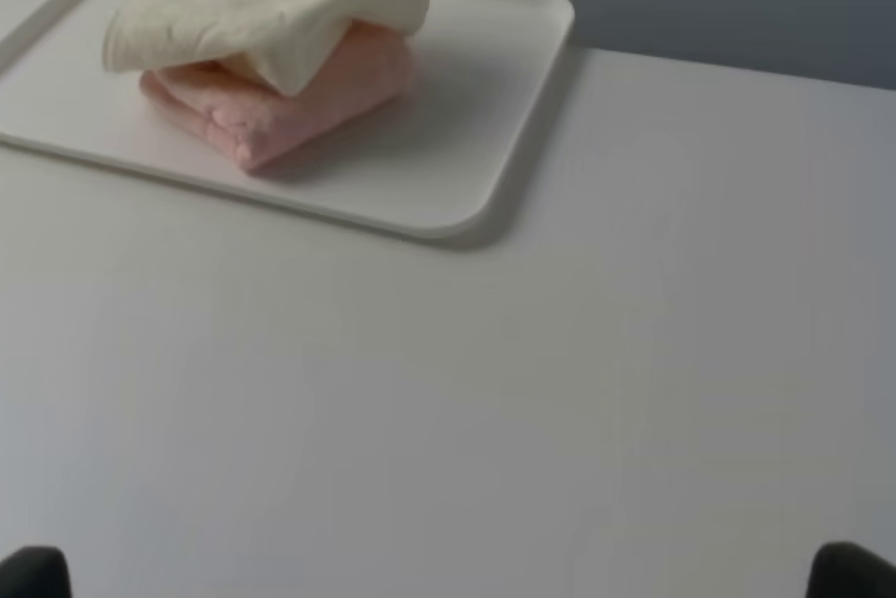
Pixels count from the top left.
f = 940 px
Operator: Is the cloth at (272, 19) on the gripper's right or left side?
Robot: left
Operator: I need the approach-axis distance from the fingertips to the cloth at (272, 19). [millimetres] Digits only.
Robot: 426
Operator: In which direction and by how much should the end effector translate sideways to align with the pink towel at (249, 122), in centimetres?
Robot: 7.8 left
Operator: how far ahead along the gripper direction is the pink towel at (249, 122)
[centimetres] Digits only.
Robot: 44.2
